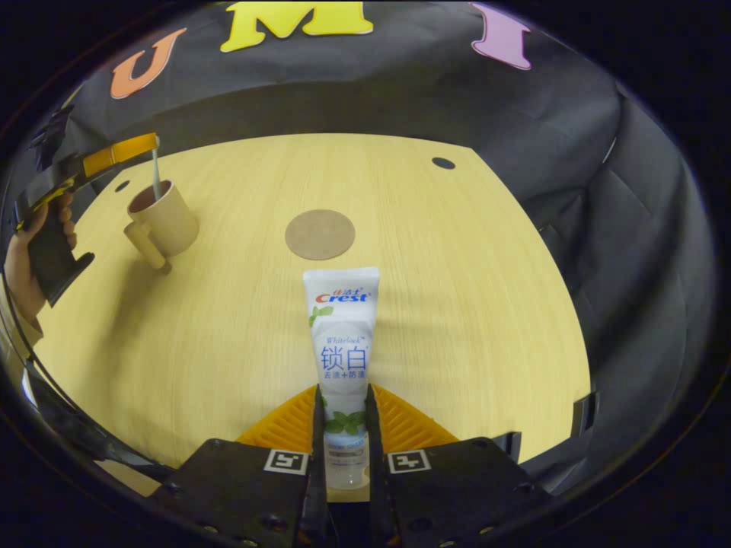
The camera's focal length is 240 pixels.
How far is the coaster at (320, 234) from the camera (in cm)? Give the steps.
Real size ≈ 9.2 cm
Edges: (285, 235), (355, 235)
Apparent size = 355 − 285 = 70 px
Distance from the camera = focal length × real size / apparent size = 240 × 9.2 / 70 = 31.5 cm
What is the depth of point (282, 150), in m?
0.444
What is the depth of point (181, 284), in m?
0.258
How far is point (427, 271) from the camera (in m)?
0.284
